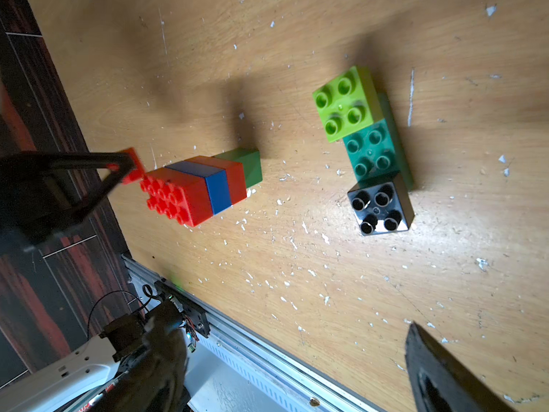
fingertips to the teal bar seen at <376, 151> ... 11.7cm
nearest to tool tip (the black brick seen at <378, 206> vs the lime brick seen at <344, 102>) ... the black brick
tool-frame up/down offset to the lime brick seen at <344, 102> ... up: 7.2cm
